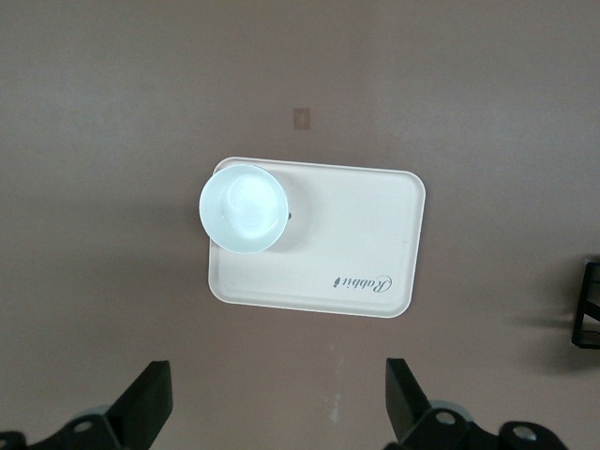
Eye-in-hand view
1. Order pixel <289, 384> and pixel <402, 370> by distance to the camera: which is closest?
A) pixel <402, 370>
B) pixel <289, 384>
A) pixel <402, 370>
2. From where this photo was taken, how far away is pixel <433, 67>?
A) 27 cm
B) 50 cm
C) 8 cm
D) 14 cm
B) 50 cm
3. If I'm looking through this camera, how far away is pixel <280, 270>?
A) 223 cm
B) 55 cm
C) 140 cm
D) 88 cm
B) 55 cm
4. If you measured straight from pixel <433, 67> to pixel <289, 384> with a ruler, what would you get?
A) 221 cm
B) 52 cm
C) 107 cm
B) 52 cm
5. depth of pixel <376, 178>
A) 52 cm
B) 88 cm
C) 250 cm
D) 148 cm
A) 52 cm
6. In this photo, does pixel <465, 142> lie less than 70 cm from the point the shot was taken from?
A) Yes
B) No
A) Yes
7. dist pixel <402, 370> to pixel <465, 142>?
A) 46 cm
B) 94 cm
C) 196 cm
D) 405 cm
A) 46 cm
